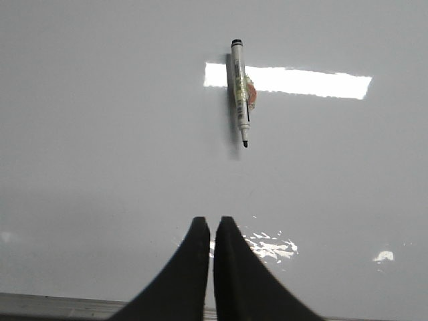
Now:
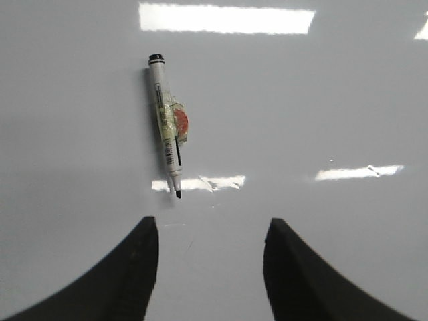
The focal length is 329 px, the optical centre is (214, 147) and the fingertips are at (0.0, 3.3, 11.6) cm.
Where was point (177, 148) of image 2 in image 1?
[247, 109]
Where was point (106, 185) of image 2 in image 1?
[188, 133]
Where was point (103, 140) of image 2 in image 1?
[190, 100]
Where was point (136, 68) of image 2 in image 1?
[220, 52]
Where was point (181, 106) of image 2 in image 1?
[252, 82]
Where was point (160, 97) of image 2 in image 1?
[238, 69]
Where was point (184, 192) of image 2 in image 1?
[249, 144]
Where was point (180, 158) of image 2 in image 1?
[249, 117]
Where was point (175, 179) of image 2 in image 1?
[244, 132]
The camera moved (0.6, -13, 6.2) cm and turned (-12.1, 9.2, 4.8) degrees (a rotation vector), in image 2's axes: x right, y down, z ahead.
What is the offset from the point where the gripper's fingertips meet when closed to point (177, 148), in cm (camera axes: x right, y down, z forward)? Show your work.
Match in image 1: (247, 109)
Lens distortion: small
Without the rotation = (247, 109) rotated by (12.1, -9.2, -4.8) degrees = (188, 35)
Shift in y = 35 - 148 = -113 px
Pixels from centre = 35 - 147 = -112 px
Depth = (focal length · move down - pixels from centre · move ahead) / shift = (329 · (-13) - (-112) · 6.2) / (-113) = (-4277 - (-694.4)) / (-113) = -3582.6 / (-113) = 31.7 cm
Right of the camera = (x - centre x) · depth / focal length = (177 - 214) · 31.7 / 329 = -3.6 cm
Down from the camera = (y - centre y) · depth / focal length = (148 - 147) · 31.7 / 329 = 0.1 cm
Offset = (right, down, depth) - fingertips = (-3.6, 0.1, 31.7) - (0.0, 3.3, 11.6) = (-3.6, -3.2, 20.1) cm
Between the fingers? no
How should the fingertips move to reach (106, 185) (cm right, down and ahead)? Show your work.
Match in image 1: (188, 133)
Lens distortion: small
Without the rotation = (188, 133) rotated by (12.1, -9.2, -4.8) degrees = (128, 65)
Shift in y = 65 - 185 = -120 px
Pixels from centre = 65 - 147 = -82 px
Depth = (focal length · move down - pixels from centre · move ahead) / shift = (329 · (-13) - (-82) · 6.2) / (-120) = (-4277 - (-508.4)) / (-120) = -3768.6 / (-120) = 31.4 cm
Right of the camera = (x - centre x) · depth / focal length = (106 - 214) · 31.4 / 329 = -10.3 cm
Down from the camera = (y - centre y) · depth / focal length = (185 - 147) · 31.4 / 329 = 3.6 cm
Offset = (right, down, depth) - fingertips = (-10.3, 3.6, 31.4) - (0.0, 3.3, 11.6) = (-10.3, 0.3, 19.8) cm
Between the fingers? no
